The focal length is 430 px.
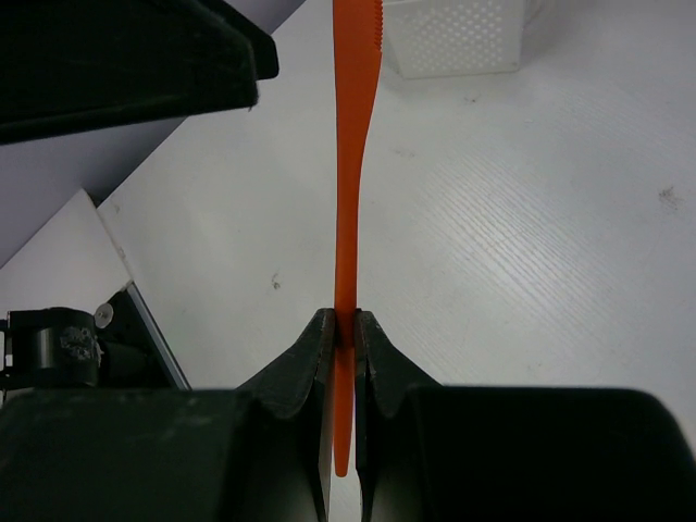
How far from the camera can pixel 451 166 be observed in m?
0.41

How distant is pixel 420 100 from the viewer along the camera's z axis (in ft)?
1.48

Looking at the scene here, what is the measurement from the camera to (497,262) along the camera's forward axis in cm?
37.2

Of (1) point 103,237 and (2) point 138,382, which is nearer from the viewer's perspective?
(2) point 138,382

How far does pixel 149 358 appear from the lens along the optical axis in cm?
45.8

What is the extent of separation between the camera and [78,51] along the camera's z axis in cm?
7.7

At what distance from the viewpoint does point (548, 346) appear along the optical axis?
0.34 meters

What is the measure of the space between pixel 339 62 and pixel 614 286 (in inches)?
12.34

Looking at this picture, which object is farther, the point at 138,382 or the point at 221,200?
the point at 221,200

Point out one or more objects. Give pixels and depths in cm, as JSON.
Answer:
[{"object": "white container", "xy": [458, 38], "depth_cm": 39.2}, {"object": "orange knife", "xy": [352, 163], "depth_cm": 12.8}]

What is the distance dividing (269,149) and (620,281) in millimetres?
378

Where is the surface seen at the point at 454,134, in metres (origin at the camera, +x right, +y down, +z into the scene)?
(0.109, -0.124, 0.424)

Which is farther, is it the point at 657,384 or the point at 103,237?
the point at 103,237

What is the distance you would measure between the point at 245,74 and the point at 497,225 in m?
0.34

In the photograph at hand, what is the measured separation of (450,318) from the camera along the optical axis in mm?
372

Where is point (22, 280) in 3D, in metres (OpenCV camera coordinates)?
(-0.441, 0.029, 0.580)

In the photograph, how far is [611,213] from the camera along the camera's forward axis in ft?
1.15

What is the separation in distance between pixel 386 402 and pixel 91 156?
631 millimetres
